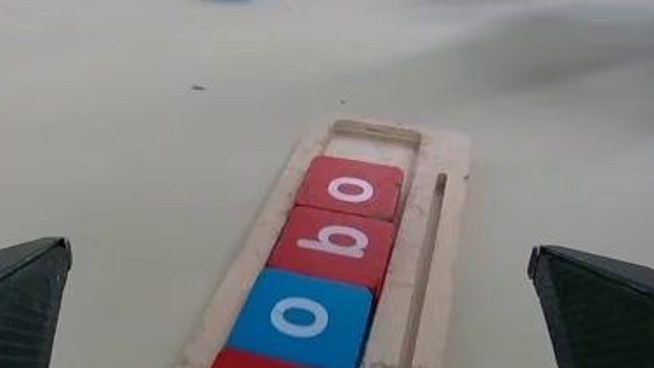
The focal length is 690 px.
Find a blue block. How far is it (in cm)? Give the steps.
Position in the image: (302, 320)
Endpoints: (245, 302), (364, 335)
Size in pixels = sqrt((364 - 245)**2 + (335 - 302)**2) = 123 px
Actual size ~ 2.9 cm
Depth = focal length * actual size / size in pixels = 690 * 2.9 / 123 = 16.3 cm
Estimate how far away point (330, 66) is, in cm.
30.4
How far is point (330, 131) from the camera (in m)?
0.250
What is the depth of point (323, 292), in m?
0.168
